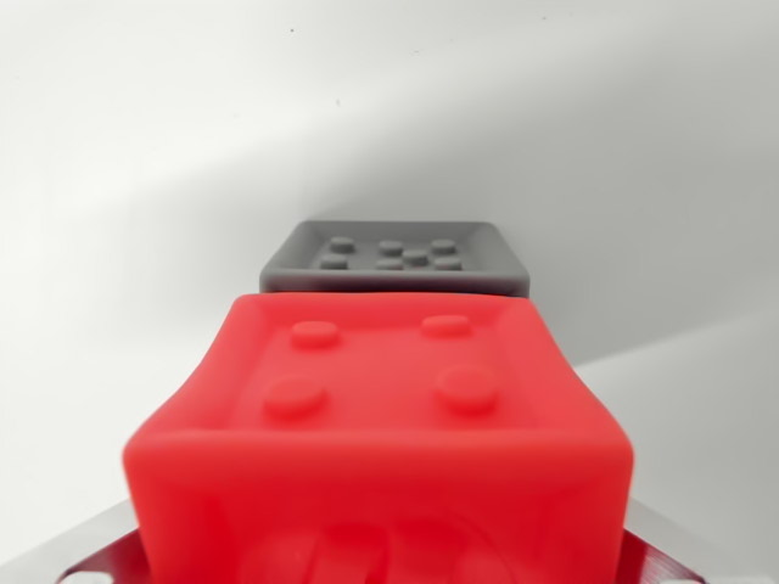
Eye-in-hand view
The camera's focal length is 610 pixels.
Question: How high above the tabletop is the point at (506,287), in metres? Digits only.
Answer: 0.05

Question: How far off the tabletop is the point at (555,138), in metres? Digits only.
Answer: 0.00

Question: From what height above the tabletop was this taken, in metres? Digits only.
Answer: 0.17

